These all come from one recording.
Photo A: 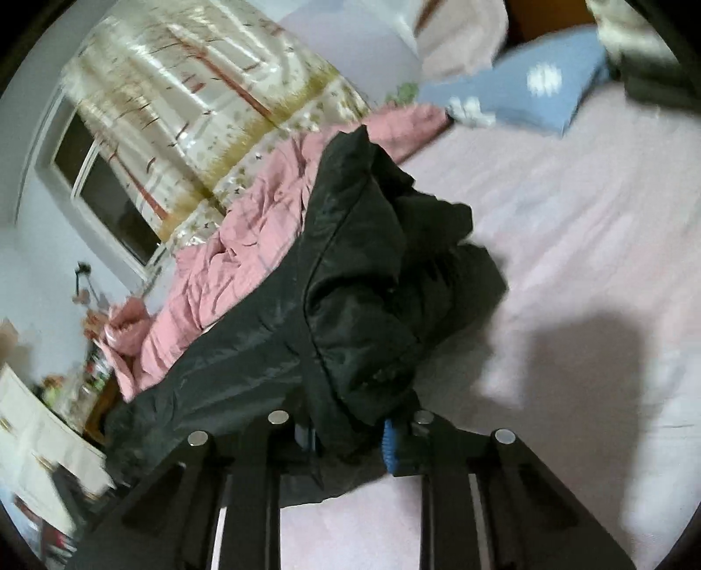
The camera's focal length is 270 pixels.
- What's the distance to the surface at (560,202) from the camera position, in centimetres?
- 16.9 centimetres
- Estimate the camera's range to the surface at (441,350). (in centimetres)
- 16.8 centimetres
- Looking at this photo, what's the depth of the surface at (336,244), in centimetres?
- 8.6 centimetres
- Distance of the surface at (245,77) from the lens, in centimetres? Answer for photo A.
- 84.8 centimetres
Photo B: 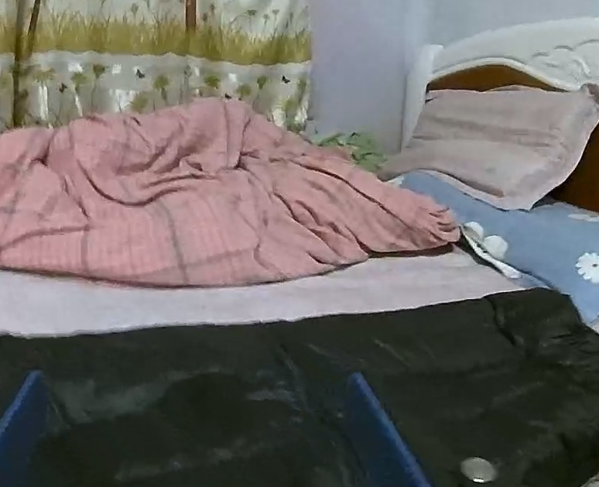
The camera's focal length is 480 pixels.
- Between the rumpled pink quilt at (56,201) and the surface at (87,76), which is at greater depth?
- the surface at (87,76)
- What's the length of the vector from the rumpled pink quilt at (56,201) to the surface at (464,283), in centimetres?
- 60.8 centimetres
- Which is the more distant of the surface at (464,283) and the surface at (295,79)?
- the surface at (295,79)
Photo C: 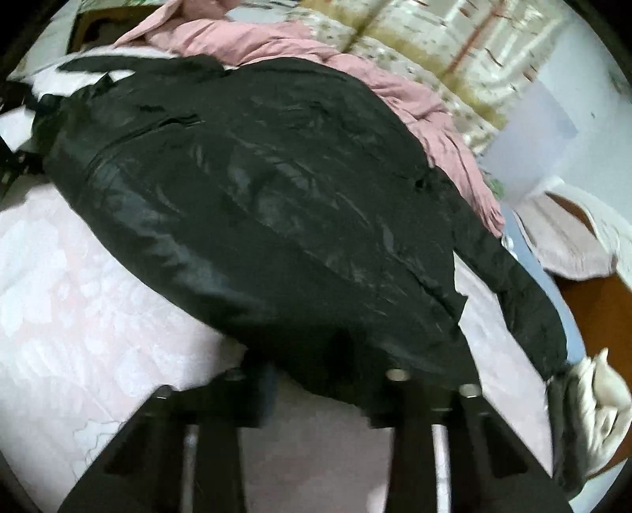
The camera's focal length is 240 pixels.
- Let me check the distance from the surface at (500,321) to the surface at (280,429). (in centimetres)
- 38.6 centimetres
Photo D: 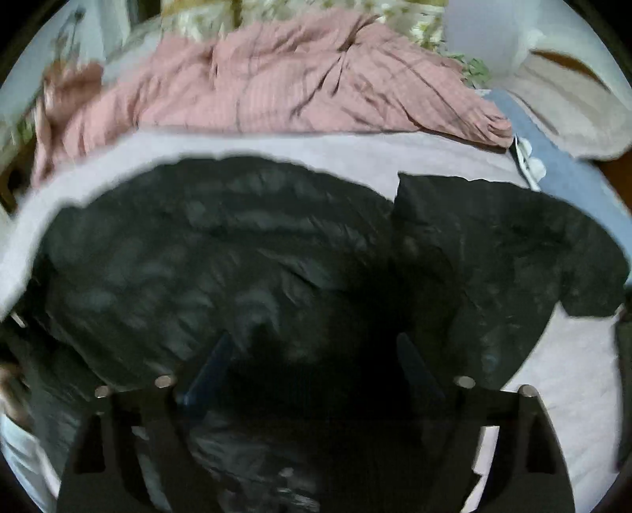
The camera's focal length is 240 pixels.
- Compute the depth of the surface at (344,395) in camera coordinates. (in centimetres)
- 14.0 centimetres
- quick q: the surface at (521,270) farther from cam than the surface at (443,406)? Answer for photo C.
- yep
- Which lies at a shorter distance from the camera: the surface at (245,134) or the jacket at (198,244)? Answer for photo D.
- the jacket at (198,244)
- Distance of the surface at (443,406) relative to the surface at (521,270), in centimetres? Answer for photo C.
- 50.3 centimetres
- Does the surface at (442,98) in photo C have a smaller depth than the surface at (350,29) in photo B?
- yep
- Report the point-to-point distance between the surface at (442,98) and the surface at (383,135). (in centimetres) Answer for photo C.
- 89.6 centimetres
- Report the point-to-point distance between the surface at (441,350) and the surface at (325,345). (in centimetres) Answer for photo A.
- 11.3 centimetres
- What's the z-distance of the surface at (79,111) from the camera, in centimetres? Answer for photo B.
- 112.7 centimetres
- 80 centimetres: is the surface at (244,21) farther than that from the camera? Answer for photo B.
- yep
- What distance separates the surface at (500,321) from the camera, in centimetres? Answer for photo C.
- 31.0 centimetres
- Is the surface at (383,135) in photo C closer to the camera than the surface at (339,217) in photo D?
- nope
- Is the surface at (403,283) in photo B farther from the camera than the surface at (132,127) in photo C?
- yep
